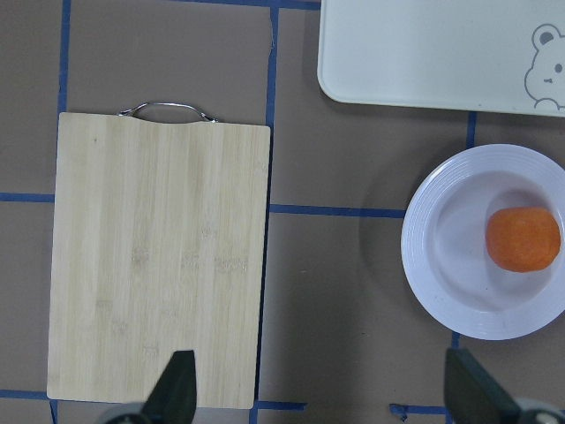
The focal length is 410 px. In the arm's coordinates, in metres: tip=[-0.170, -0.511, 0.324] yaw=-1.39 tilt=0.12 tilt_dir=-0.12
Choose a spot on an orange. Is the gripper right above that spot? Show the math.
Orange: pixel (523, 234)
Spot straight below the gripper: (288, 262)
Error right in the image: about 0.243 m
Error up in the image: about 0.031 m
Image right, in the arm's axes = (cos(yaw), sin(yaw)) = (cos(-1.39), sin(-1.39)) = (0.180, -0.984)
Image up, in the arm's axes = (-sin(yaw), cos(yaw)) = (0.984, 0.180)
Move = error right * image right + error up * image up = 0.243 * (0.180, -0.984) + 0.031 * (0.984, 0.180) = (0.074, -0.234) m
Target = tip + move = (-0.170, -0.511) + (0.074, -0.234) = (-0.096, -0.745) m
Distance to move = sqrt(0.074^2 + (-0.234)^2) = 0.245 m
Lined up (within 0.02 m)? 0.245 >= 0.02, so no
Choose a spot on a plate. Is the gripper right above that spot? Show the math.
Plate: pixel (483, 300)
Spot straight below the gripper: (288, 262)
Error right in the image: about 0.228 m
Error up in the image: about -0.049 m
Image right, in the arm's axes = (cos(yaw), sin(yaw)) = (cos(-1.39), sin(-1.39)) = (0.180, -0.984)
Image up, in the arm's axes = (-sin(yaw), cos(yaw)) = (0.984, 0.180)
Move = error right * image right + error up * image up = 0.228 * (0.180, -0.984) + (-0.049) * (0.984, 0.180) = (-0.007, -0.233) m
Target = tip + move = (-0.170, -0.511) + (-0.007, -0.233) = (-0.177, -0.744) m
Distance to move = sqrt((-0.007)^2 + (-0.233)^2) = 0.233 m
Lined up (within 0.02 m)? 0.233 >= 0.02, so no
